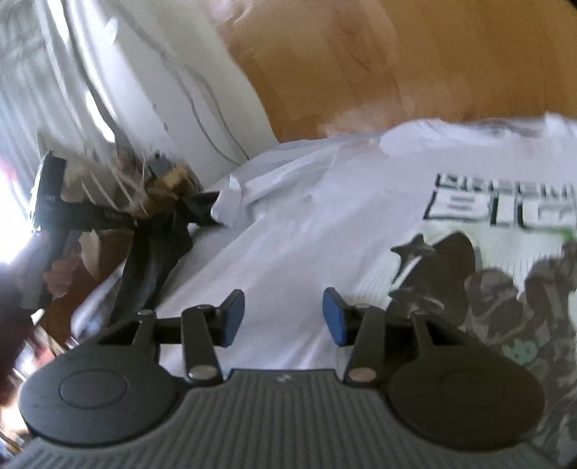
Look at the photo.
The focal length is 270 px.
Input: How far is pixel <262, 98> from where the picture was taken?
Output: About 54.9 cm.
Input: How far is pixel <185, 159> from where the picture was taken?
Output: About 69.2 cm.
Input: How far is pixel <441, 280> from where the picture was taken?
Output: About 12.0 cm.
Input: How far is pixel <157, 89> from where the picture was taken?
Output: About 60.6 cm.
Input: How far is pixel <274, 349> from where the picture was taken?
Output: About 14.3 cm.
